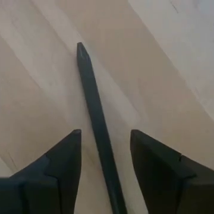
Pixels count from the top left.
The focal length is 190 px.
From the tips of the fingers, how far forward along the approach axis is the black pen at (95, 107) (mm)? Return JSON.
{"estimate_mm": 27}
